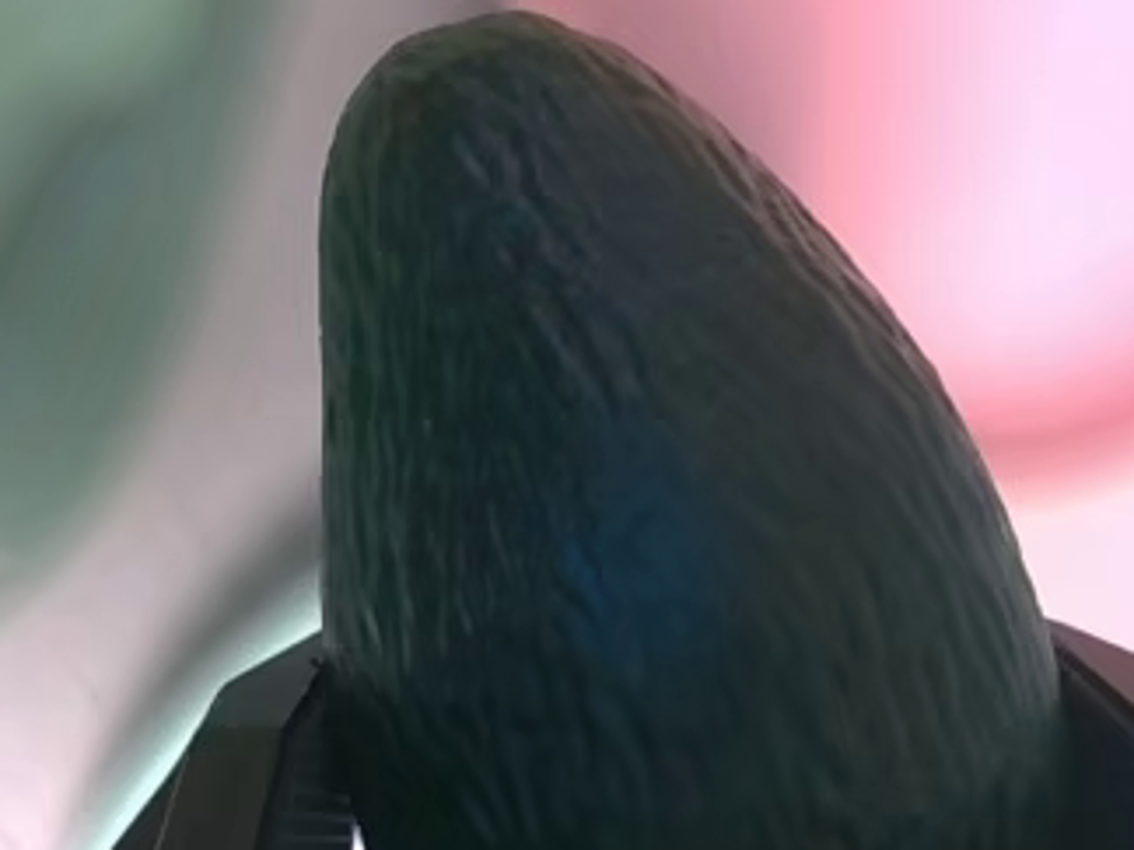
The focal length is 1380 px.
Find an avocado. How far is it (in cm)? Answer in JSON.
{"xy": [698, 708], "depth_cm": 9.1}
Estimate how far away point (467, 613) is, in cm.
9.7
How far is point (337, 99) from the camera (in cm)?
20.5
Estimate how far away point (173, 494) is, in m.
0.206
